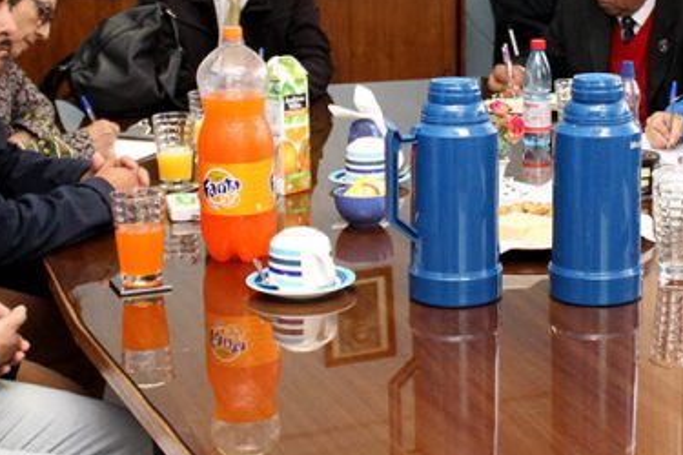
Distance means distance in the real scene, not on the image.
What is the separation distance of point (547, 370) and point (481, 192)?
0.26 metres

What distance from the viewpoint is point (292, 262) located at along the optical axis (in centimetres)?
200

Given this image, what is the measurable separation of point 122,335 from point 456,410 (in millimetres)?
517

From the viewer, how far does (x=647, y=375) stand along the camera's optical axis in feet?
5.43

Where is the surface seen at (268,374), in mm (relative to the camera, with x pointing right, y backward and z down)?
(-81, -1723, 166)

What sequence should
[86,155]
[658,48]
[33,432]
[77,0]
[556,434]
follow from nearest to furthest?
1. [556,434]
2. [33,432]
3. [86,155]
4. [658,48]
5. [77,0]

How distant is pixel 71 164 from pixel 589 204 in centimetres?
127

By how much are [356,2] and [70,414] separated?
3.90 metres

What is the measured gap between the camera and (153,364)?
1.78m

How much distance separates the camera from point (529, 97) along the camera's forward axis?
305 centimetres

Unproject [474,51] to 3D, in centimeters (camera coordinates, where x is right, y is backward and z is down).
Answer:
(60, -667, -80)

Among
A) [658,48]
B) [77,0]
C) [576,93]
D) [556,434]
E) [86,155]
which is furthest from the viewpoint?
[77,0]

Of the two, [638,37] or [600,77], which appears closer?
[600,77]

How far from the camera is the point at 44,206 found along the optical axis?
238 cm

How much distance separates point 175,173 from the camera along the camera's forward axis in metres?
2.73

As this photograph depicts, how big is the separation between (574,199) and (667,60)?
6.96ft

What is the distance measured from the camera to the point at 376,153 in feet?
8.03

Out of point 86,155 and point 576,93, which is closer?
point 576,93

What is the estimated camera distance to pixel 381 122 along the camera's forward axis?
2816 millimetres

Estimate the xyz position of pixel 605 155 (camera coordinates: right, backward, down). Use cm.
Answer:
(32, -179, -9)

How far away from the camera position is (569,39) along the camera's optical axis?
13.3 feet

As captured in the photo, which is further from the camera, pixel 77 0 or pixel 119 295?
pixel 77 0

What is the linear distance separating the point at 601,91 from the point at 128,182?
3.54 feet
